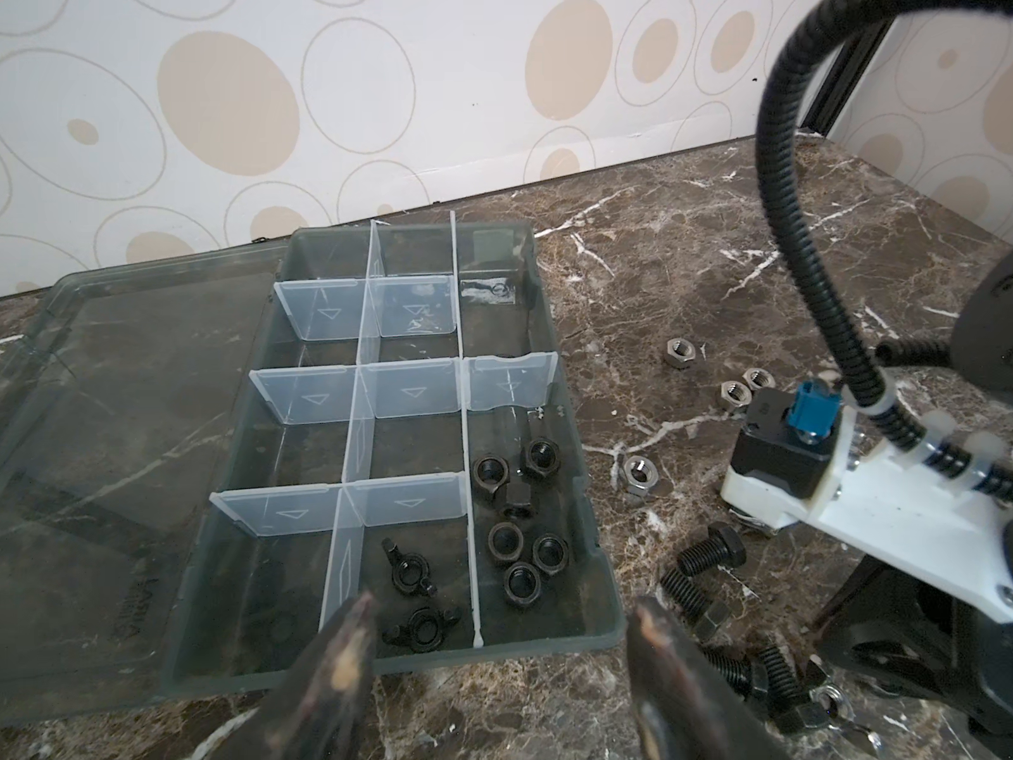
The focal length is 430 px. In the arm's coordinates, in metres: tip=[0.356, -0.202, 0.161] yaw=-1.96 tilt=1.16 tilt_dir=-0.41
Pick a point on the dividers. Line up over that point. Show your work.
Dividers: at (409, 394)
Where the gripper would land: (488, 694)
Gap right in the image: about -0.054 m
Gap up in the image: about 0.151 m
Image right, in the arm's axes = (cos(yaw), sin(yaw)) = (cos(-1.96), sin(-1.96)) = (-0.379, -0.925)
Image up, in the arm's axes = (-sin(yaw), cos(yaw)) = (0.925, -0.379)
Move = gap right * image right + gap up * image up = -0.054 * (-0.379, -0.925) + 0.151 * (0.925, -0.379) = (0.160, -0.007) m
New position = tip + move = (0.356, -0.202) + (0.160, -0.007) = (0.516, -0.209) m
Length of the move = sqrt(0.160^2 + (-0.007)^2) = 0.160 m
Lined up already (within 0.02 m)? 0.160 >= 0.02, so no
